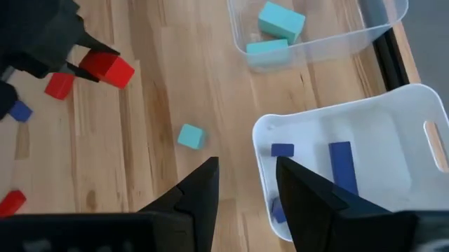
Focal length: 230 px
Input: How wide is the teal cube located at (192, 135), for grasping purposes?
A. 23 millimetres
B. 36 millimetres
Output: B. 36 millimetres
Input: Okay, the red block located at (105, 65) versus the teal cube located at (192, 135): which one's closer to the camera?
A. the red block
B. the teal cube
Output: A. the red block
Input: With the gripper opened to 50 millimetres, will the red block located at (105, 65) fit between the fingers?
A. Yes
B. No
Output: A. Yes
Input: Tell me the distance from the camera to the purple block located at (283, 150).
A. 115 millimetres
B. 250 millimetres
Output: B. 250 millimetres
